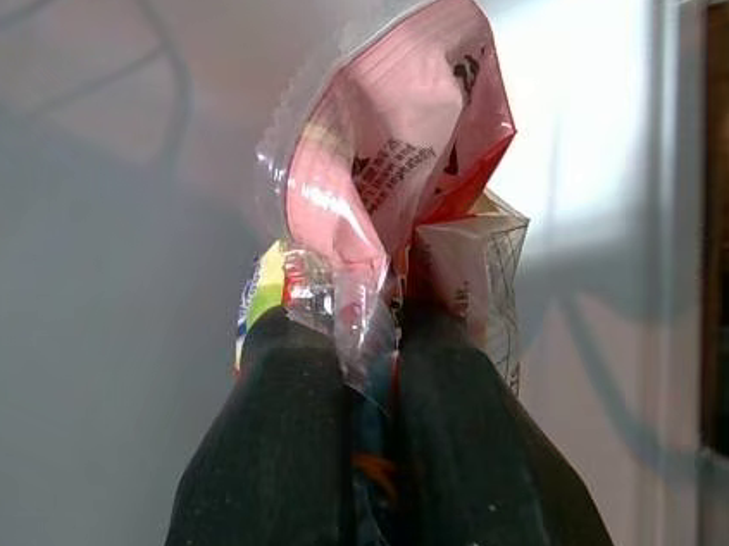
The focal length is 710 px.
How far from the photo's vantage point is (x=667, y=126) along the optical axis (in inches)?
8.57

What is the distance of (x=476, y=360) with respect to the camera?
0.236ft

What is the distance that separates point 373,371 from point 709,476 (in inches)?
6.41

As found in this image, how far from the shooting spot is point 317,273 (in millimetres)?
81

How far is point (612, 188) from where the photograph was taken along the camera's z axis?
0.730ft

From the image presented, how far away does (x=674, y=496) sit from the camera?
7.65 inches

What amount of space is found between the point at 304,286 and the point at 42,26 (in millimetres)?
221

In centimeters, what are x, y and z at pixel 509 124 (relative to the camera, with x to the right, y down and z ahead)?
(1.7, -1.8, 8.6)

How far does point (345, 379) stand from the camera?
7.2cm

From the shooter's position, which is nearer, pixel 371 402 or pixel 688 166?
pixel 371 402

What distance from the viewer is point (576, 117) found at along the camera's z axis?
0.235 meters

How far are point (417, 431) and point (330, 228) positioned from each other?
2.4 centimetres

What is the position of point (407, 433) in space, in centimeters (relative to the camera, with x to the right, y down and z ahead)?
(0.4, 1.5, 6.8)

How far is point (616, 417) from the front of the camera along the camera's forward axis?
20.5 cm

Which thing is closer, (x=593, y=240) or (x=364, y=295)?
(x=364, y=295)

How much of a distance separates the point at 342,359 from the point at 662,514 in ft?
0.500

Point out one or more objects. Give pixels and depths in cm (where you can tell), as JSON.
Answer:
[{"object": "clear plastic bag", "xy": [390, 167]}, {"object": "small carton", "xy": [476, 260], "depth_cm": 8.4}]
